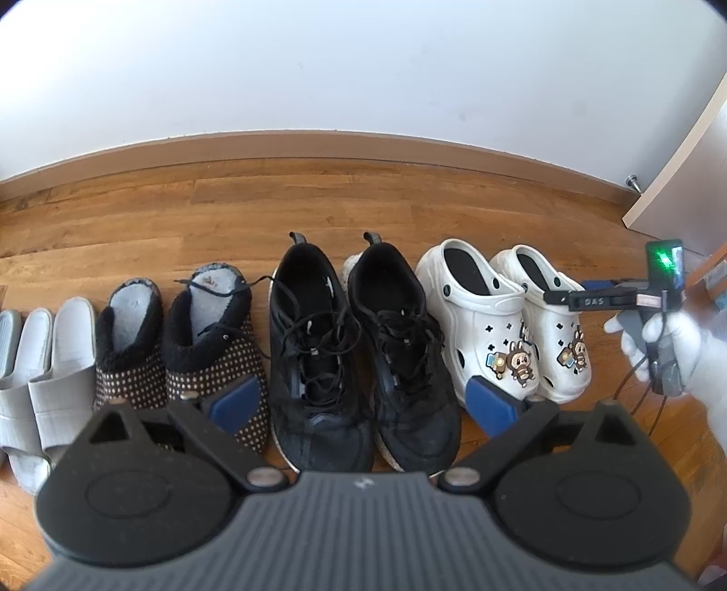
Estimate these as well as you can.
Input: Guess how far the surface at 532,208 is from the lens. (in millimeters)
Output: 611 millimeters
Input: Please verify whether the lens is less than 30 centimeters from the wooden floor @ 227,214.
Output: No
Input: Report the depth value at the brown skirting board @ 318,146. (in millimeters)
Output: 557 millimeters
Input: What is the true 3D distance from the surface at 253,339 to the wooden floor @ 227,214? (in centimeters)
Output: 24.5 centimeters
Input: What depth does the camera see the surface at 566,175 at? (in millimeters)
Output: 648 millimeters
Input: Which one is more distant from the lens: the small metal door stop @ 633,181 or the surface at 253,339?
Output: The small metal door stop @ 633,181
